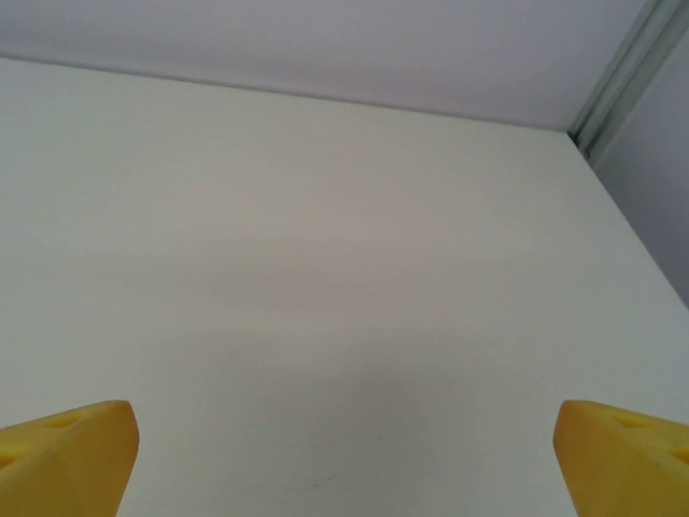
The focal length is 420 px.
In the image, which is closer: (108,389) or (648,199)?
(108,389)

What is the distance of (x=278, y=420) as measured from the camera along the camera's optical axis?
214 mm

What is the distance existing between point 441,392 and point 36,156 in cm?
34.3

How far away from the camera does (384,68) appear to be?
1.574ft

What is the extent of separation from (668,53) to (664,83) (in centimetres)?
3.0

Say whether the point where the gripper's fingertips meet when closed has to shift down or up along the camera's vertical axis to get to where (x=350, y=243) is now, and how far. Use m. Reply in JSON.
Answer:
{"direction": "up", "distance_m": 0.046}

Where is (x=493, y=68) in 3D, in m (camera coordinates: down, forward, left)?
(-0.219, 0.483, -0.170)

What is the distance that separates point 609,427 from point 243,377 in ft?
0.609

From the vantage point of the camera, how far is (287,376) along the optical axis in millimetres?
231

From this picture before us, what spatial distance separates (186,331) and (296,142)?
21.1cm

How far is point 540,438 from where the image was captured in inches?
8.96

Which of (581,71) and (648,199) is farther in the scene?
(581,71)

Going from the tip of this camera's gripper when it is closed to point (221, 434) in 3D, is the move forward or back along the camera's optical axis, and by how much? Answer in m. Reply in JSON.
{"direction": "forward", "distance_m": 0.112}

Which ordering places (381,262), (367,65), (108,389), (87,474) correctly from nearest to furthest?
(87,474), (108,389), (381,262), (367,65)

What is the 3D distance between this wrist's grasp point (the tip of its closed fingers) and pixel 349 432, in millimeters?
133

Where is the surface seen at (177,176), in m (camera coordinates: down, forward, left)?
(-0.065, 0.330, 0.133)

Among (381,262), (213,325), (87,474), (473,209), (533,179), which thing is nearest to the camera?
(87,474)

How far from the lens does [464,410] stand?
232 millimetres

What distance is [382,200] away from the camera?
0.345 meters

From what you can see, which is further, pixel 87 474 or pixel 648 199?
pixel 648 199

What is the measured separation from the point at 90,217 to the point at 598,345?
35.4cm

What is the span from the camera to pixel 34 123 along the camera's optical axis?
1.145 feet

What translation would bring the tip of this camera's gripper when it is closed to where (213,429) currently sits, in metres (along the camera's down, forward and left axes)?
(0.049, 0.113, 0.067)

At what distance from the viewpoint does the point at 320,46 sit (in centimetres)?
46.1

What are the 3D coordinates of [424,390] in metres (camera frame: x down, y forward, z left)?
(0.075, 0.237, -0.044)

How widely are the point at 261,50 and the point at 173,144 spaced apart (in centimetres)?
17.7

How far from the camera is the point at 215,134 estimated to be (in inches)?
14.78
